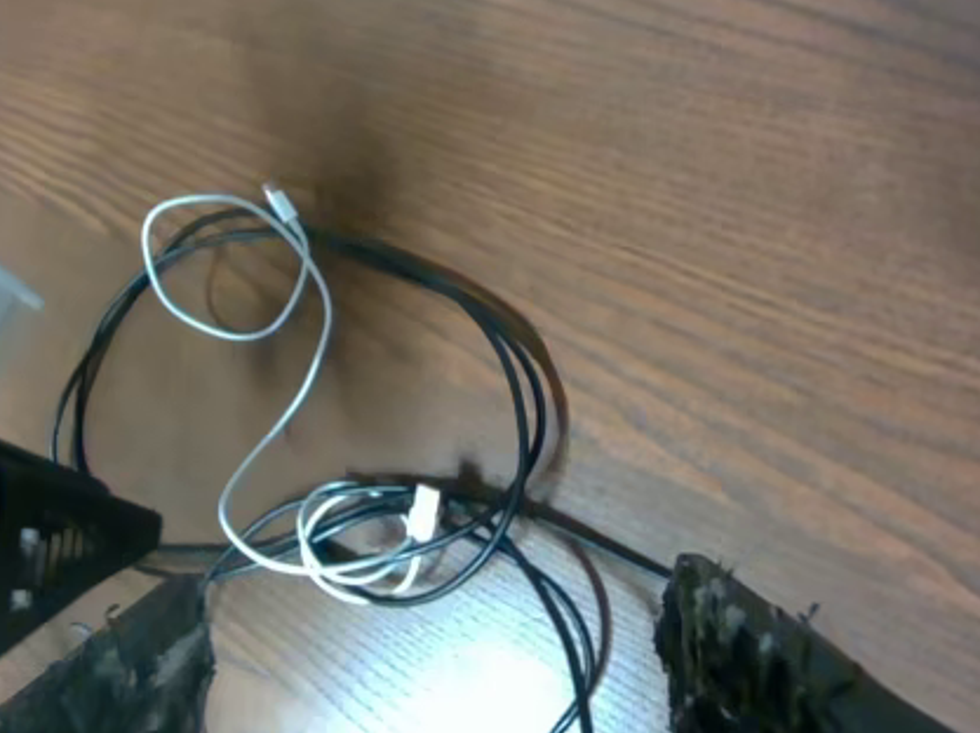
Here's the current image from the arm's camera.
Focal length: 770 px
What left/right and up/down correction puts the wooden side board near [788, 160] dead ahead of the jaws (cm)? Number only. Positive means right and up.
+16, +2
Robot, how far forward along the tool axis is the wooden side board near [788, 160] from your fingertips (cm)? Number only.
27
